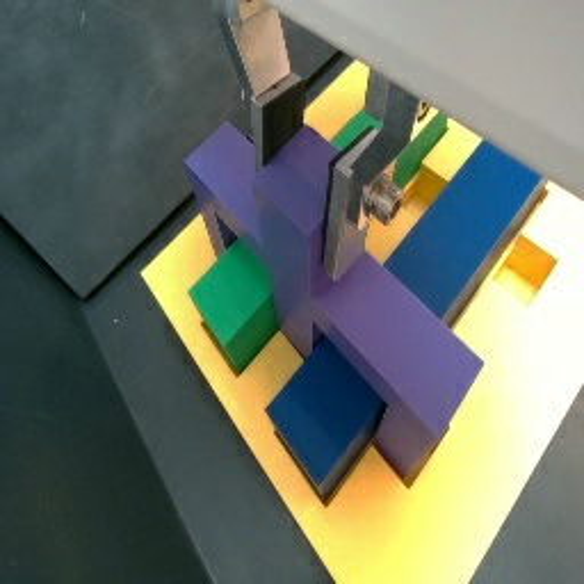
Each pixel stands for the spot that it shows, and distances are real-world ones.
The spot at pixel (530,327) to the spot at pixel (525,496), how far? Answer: roughly 3.0 in
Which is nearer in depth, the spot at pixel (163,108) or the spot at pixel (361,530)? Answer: the spot at pixel (361,530)
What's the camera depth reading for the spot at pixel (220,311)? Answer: roughly 7.8 in
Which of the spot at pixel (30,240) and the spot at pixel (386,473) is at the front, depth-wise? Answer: the spot at pixel (386,473)
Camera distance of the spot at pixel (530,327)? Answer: roughly 7.6 in
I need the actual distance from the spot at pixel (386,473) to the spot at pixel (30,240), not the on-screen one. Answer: roughly 12.0 in
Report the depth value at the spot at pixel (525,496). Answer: roughly 8.1 in
